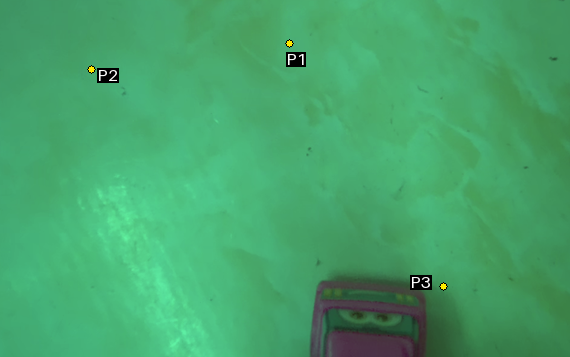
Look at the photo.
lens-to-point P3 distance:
11.2 centimeters.
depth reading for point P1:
12.6 centimeters.
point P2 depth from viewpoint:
13.6 centimeters.
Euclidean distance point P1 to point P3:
8.2 centimeters.
